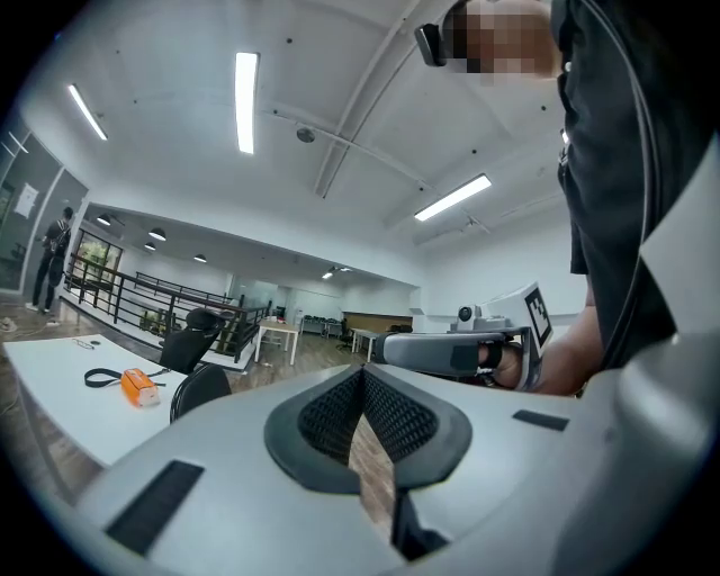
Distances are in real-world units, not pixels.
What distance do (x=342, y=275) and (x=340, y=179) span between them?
374.5 cm

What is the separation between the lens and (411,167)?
2.219 metres

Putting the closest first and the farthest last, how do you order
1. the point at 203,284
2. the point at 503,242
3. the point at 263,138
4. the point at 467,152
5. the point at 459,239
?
1. the point at 467,152
2. the point at 263,138
3. the point at 503,242
4. the point at 459,239
5. the point at 203,284

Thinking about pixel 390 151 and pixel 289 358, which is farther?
pixel 289 358

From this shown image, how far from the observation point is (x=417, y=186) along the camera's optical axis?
100.64 inches

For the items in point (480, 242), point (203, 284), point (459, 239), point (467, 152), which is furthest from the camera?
point (203, 284)

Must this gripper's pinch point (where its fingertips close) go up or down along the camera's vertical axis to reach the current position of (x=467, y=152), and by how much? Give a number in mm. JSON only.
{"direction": "up", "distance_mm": 1795}

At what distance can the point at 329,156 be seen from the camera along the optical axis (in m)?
2.189

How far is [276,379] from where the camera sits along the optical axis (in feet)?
7.484

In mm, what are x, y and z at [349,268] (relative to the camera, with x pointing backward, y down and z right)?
(-3357, -280, -218)

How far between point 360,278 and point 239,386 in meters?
4.963

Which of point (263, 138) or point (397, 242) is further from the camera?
point (397, 242)

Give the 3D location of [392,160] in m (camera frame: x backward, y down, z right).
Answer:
(-2.172, -1.817, 0.474)

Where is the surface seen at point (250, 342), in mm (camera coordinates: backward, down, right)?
(-3597, 1489, -2700)

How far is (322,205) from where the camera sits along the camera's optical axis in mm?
3179

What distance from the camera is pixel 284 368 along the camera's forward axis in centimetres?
284.6

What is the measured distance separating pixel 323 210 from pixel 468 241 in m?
3.014

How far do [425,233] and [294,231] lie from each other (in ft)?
9.493

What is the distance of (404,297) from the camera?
465.7 cm

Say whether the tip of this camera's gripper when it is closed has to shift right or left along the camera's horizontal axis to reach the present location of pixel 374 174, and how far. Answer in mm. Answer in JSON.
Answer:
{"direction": "right", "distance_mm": 223}

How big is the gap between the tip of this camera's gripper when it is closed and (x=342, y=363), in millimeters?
4284

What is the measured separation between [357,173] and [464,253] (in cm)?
258.2

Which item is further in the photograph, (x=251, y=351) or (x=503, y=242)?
(x=251, y=351)

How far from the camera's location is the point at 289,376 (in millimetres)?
2556

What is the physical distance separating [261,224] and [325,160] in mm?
1527

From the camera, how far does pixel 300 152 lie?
2.250 m

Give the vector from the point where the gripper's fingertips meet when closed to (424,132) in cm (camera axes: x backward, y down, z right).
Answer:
(-152.4, -195.0, 80.5)
